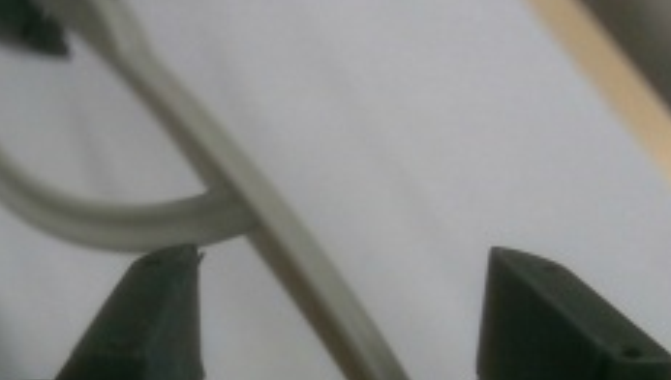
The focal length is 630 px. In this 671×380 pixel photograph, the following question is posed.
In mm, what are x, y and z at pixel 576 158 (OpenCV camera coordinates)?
(140, -18, 386)

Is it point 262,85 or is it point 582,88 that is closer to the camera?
point 262,85

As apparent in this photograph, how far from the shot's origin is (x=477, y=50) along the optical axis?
0.409 meters

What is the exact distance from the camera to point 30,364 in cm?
20.6

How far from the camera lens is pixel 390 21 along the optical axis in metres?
0.391

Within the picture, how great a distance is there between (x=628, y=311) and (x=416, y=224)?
12.2cm

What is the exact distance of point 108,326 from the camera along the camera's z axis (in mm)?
73

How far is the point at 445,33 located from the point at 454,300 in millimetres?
185

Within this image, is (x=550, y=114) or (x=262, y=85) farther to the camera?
(x=550, y=114)

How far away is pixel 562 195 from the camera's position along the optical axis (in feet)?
1.189

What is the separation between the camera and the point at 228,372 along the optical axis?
232 mm

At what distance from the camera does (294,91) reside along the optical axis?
1.076 feet

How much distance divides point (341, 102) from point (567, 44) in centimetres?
21.9

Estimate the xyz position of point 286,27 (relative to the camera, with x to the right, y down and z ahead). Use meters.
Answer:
(-0.028, -0.088, 0.352)

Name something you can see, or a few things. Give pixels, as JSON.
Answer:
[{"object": "hanger", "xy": [323, 306]}]

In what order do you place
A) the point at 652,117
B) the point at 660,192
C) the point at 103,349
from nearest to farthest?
the point at 103,349, the point at 660,192, the point at 652,117

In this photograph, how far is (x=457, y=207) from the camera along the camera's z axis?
32.7 cm

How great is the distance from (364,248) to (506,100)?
0.156 meters
